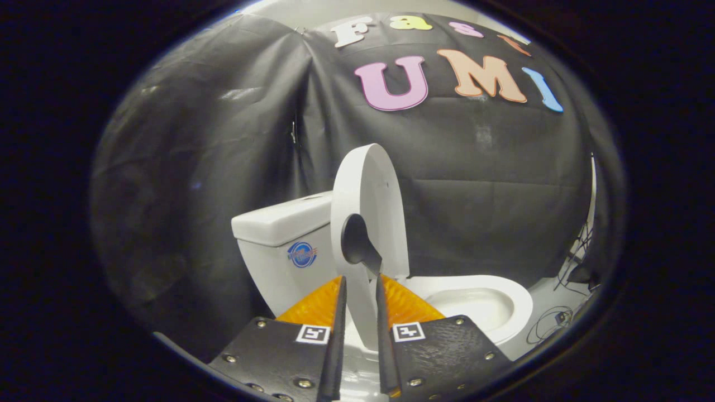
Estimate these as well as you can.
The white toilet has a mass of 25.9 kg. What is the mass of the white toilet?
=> The mass of the white toilet is 25.9 kg.
Distance, the round blue sticker located at <302, 254> to the tank located at <277, 223>?
=> 6.1 centimeters
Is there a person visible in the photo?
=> No, there is not.
Kindly provide the distance between point <458, 159> and point <479, 251>.
=> 42.5 centimeters
Would the tank located at <277, 223> be farther from the viewpoint than point <413, 104>? Answer yes or no.
=> no
For point <491, 171> and the round blue sticker located at <302, 254>, how much farther from the camera is the first?
=> 31.6 centimeters
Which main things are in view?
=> Toilet, gripper, black backdrop, colourful letters, cables
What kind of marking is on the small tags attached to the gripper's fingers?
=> Black-and-white square fiducial patterns
